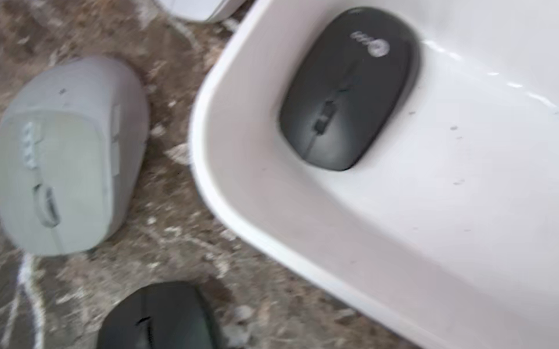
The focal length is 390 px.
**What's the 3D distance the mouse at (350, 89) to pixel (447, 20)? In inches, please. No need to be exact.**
approx. 3 inches

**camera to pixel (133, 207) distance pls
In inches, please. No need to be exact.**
approx. 10 inches

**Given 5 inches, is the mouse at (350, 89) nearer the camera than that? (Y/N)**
N

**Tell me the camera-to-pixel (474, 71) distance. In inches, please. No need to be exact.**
approx. 9 inches

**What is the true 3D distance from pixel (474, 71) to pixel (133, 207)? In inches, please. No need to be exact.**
approx. 8 inches

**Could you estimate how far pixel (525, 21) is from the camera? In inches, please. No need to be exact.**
approx. 7 inches

